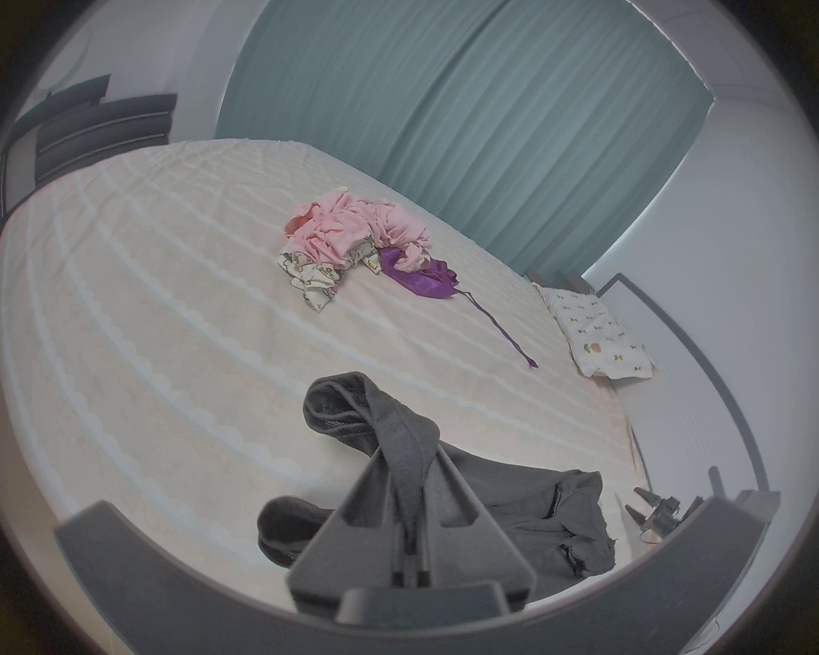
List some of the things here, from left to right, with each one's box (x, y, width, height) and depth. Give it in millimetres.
white patterned cloth: [278, 236, 103, 76]; 280 mm
pink cloth: [283, 190, 149, 82]; 309 mm
purple cloth: [379, 247, 159, 121]; 493 mm
white patterned pillow: [533, 283, 120, 97]; 753 mm

